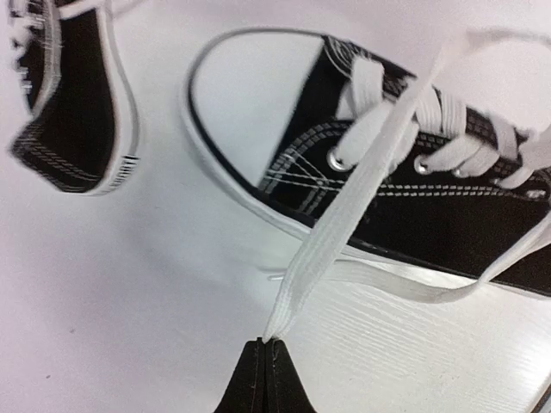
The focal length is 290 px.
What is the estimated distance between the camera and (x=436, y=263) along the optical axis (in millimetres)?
110

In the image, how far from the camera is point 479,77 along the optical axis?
134 millimetres

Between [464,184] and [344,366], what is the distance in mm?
111

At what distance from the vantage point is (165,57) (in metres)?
0.157

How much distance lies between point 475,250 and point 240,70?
0.124m

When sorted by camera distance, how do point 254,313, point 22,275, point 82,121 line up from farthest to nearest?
point 22,275
point 254,313
point 82,121

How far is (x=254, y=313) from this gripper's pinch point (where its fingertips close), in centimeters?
5.2

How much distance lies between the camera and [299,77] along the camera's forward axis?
0.103m

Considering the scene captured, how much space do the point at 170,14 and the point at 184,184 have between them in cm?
11.6

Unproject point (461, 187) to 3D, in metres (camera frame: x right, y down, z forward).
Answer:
(0.076, -0.006, 0.099)

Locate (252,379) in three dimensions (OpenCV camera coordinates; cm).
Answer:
(-0.4, 4.7, 6.7)

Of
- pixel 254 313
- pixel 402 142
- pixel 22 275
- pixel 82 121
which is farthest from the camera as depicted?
pixel 22 275

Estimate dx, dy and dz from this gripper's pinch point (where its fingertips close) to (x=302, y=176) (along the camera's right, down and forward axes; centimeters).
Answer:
(1.3, -6.1, 1.5)

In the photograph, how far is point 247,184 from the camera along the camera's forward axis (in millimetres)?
117

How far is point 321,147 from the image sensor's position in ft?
0.344

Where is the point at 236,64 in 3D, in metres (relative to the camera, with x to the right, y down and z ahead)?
(-0.013, -0.055, 0.108)

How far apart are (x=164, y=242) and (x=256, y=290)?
56 millimetres

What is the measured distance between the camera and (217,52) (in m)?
0.110

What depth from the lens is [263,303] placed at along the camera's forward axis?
0.145 metres

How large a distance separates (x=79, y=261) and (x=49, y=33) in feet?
0.461

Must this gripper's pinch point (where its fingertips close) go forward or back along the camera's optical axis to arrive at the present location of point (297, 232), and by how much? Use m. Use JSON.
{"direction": "forward", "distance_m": 0.049}

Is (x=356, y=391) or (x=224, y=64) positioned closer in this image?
(x=224, y=64)

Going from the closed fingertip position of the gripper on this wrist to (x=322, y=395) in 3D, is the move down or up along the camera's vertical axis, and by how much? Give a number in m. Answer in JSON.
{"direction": "down", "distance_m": 0.058}

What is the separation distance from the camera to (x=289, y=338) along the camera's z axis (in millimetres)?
143

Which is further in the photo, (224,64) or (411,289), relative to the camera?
(411,289)

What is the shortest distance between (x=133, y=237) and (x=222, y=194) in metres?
0.058

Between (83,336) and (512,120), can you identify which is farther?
(83,336)
